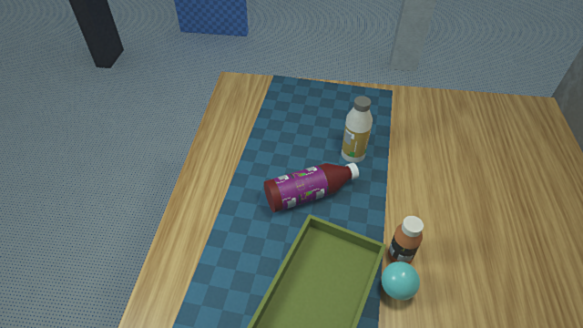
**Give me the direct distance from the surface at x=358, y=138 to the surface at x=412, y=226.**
22.1 centimetres

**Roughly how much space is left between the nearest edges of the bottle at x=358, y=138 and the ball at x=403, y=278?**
24.5 centimetres

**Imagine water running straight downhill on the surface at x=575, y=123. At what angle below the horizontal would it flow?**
90 deg

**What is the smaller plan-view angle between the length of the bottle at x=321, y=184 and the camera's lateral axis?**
22 deg

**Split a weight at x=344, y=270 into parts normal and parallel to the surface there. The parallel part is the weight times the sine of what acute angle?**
0 deg

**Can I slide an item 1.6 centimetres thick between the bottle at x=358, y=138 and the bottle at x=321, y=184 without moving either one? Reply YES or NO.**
YES

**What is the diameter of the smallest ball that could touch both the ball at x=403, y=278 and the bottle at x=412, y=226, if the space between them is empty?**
1.5 centimetres

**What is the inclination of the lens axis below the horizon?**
48 deg

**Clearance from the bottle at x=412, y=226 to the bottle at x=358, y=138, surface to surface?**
19.4 centimetres

